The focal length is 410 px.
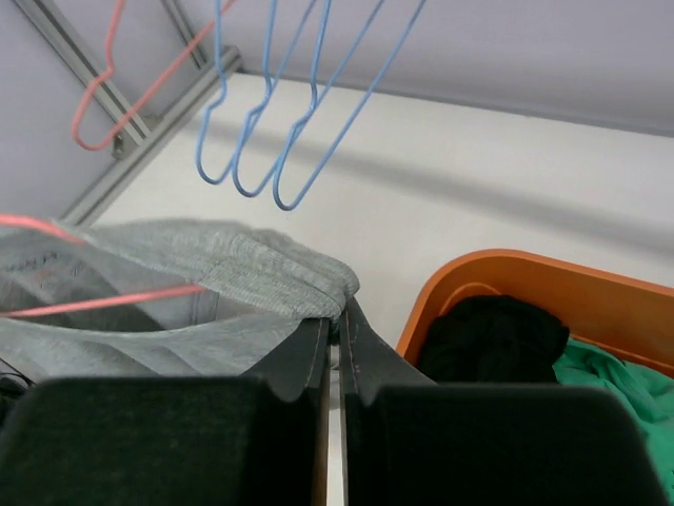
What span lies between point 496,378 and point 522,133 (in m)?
0.48

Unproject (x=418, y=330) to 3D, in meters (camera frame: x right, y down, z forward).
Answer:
(0.068, 0.061, 0.347)

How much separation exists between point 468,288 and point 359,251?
225 millimetres

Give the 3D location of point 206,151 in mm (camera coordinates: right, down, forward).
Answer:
(-255, -208, 795)

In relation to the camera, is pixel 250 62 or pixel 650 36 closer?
pixel 650 36

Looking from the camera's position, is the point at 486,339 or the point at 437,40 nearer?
the point at 486,339

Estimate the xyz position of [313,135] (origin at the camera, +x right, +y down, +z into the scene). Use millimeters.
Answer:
(-46, -227, 757)

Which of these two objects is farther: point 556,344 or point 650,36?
point 650,36

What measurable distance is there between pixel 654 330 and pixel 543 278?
103mm

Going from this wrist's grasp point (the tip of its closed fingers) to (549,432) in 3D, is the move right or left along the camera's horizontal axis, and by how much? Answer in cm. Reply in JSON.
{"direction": "right", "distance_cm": 1.8}

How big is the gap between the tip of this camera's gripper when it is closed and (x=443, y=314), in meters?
0.27

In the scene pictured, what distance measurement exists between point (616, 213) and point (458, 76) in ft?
1.14

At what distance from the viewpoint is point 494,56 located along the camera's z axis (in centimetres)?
65.6

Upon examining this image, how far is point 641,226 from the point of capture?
1.759ft

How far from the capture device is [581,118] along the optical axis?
66.5 cm

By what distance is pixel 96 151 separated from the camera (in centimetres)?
82.1

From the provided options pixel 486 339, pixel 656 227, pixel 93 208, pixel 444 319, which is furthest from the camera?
pixel 93 208

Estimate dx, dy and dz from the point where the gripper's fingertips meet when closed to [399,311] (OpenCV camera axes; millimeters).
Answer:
(81, 51, 385)

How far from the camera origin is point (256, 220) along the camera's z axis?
669 mm

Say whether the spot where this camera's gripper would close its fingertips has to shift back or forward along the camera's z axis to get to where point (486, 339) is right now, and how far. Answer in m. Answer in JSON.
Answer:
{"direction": "forward", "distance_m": 0.197}

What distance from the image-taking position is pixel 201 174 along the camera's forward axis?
733mm

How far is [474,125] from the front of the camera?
69.1cm

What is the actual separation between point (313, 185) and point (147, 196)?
31.8 centimetres

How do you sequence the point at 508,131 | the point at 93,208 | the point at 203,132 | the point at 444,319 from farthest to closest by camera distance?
1. the point at 203,132
2. the point at 93,208
3. the point at 508,131
4. the point at 444,319

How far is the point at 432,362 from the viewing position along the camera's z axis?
0.36 metres

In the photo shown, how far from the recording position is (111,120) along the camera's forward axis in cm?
82.8

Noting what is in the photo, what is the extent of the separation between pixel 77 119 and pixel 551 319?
0.84 m
